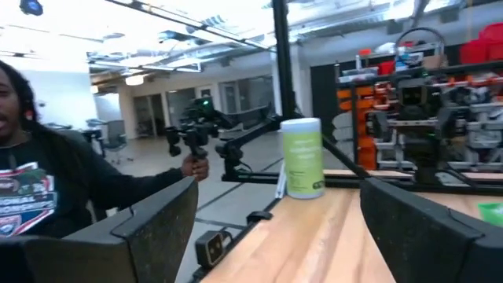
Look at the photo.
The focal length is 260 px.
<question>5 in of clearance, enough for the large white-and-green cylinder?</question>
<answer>Yes.</answer>
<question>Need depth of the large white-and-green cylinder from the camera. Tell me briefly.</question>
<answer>The large white-and-green cylinder has a depth from the camera of 26.2 in.</answer>
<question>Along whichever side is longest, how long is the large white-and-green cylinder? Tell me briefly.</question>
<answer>Measured along its longest side, the large white-and-green cylinder is about 8.2 in.</answer>
